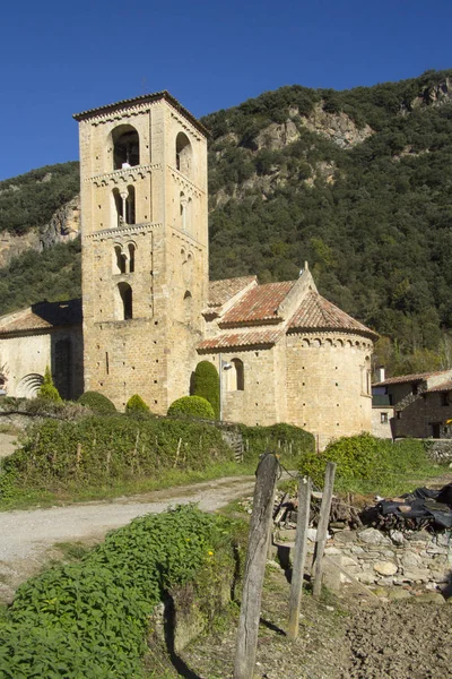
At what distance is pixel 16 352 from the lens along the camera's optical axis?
116 ft

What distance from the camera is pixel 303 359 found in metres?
30.3

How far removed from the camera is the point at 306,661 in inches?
349

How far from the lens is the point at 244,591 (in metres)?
6.99

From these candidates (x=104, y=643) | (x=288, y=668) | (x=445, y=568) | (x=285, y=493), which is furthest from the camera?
(x=285, y=493)

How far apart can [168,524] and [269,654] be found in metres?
2.22

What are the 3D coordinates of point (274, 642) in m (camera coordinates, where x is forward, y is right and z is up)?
(9.20, 0.67, -4.24)

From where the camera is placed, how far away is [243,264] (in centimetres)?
7088

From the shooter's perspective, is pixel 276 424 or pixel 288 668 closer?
pixel 288 668

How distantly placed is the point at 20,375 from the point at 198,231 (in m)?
12.2

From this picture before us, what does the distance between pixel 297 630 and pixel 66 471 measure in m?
8.27

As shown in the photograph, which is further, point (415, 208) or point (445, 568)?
point (415, 208)

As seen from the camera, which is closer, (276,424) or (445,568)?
(445,568)

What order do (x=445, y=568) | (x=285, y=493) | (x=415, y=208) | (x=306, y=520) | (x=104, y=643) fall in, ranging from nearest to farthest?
(x=104, y=643) → (x=306, y=520) → (x=445, y=568) → (x=285, y=493) → (x=415, y=208)

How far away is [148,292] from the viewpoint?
3030cm

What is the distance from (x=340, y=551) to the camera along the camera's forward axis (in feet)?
44.0

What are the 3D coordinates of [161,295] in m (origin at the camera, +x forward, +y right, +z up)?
(29.80, -2.95, 1.98)

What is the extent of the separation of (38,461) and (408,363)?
49.5 metres

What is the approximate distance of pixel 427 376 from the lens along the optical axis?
41156mm

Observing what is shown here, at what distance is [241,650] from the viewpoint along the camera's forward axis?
691 centimetres

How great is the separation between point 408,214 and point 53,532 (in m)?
72.2

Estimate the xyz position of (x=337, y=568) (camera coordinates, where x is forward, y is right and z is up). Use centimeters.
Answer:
(1202, 204, -419)

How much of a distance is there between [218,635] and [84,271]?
25.2 meters
